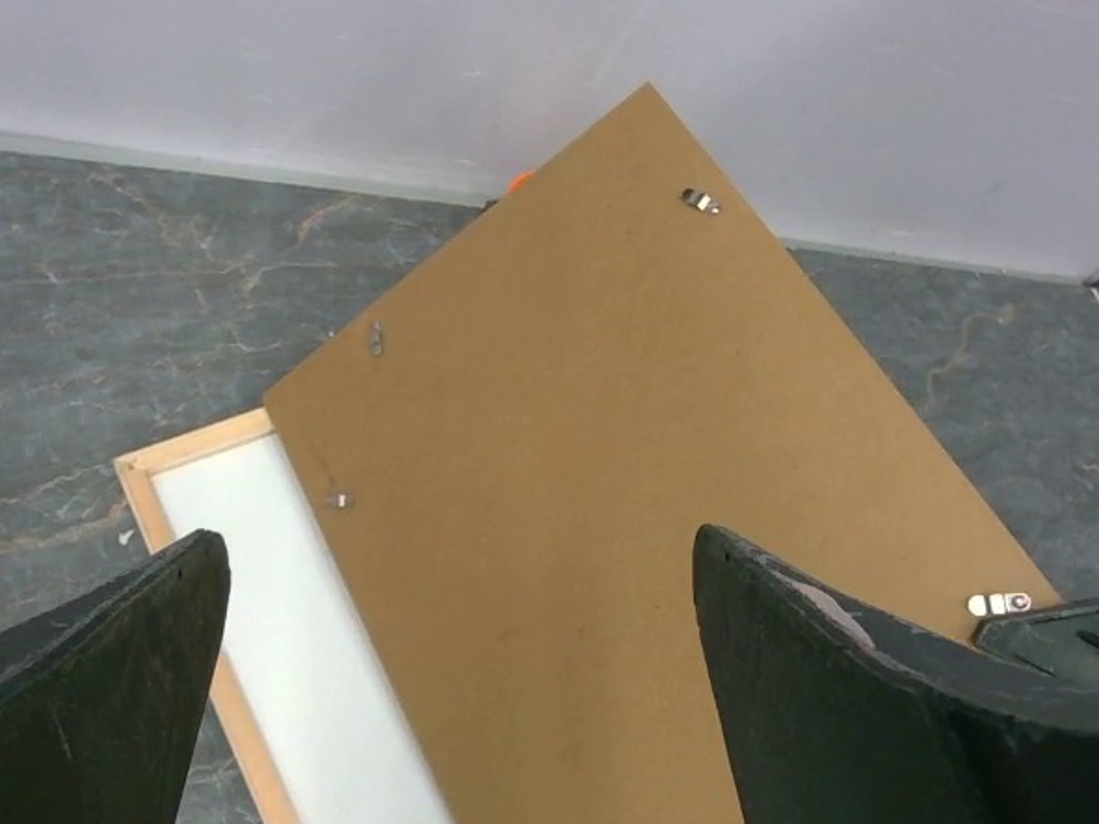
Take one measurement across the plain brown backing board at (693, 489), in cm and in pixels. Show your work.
True span ≈ 30.2 cm
Endpoints: (408, 719), (865, 352)
Apparent span = √((865 − 408)² + (719 − 352)²) = 586 px
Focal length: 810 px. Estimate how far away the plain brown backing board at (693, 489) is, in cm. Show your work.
Distance from the camera = focal length × true span ÷ apparent span = 810 × 30.2 ÷ 586 = 41.7 cm
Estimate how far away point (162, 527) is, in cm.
48.4
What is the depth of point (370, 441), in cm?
48.3
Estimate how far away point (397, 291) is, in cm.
48.9
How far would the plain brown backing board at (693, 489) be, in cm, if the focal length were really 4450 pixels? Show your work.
Distance from the camera = focal length × true span ÷ apparent span = 4450 × 30.2 ÷ 586 = 229.3 cm
